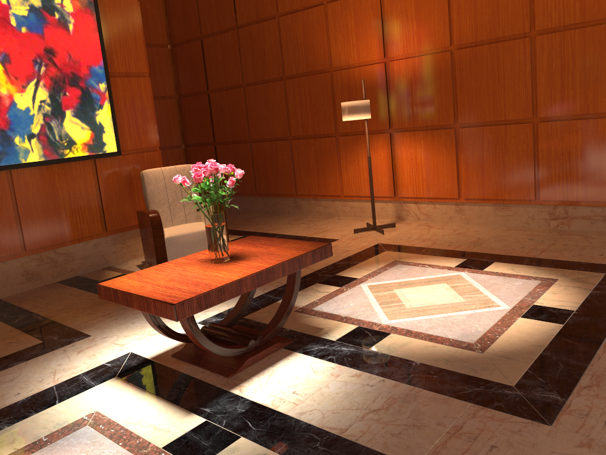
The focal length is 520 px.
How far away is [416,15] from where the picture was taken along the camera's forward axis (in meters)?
5.61

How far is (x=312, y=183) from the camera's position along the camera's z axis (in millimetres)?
7027

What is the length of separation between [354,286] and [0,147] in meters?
3.28

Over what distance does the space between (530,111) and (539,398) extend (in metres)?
3.46

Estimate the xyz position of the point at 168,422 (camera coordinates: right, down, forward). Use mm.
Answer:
(-615, 988, 2405)

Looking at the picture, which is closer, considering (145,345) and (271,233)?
(145,345)

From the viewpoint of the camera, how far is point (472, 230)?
543 centimetres

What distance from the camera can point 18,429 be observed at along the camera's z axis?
2.48 m

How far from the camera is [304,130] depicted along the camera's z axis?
22.8 ft

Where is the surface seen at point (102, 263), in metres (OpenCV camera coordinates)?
(-2.07, 0.59, 5.41)

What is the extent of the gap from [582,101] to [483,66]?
0.99m

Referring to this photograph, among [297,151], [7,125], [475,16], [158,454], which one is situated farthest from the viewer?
[297,151]

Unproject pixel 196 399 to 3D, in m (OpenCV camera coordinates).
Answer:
(-0.52, 0.95, 2.58)

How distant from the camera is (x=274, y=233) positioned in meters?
6.29

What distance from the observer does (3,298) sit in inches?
184

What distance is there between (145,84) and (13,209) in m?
1.88

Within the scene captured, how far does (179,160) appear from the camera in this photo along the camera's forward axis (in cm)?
864

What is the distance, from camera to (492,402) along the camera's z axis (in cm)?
230

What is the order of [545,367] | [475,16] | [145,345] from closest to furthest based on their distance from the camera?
1. [545,367]
2. [145,345]
3. [475,16]

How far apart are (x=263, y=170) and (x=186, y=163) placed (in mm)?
1812

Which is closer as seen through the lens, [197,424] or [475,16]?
[197,424]

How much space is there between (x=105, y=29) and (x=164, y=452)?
14.6ft

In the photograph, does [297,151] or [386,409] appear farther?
[297,151]
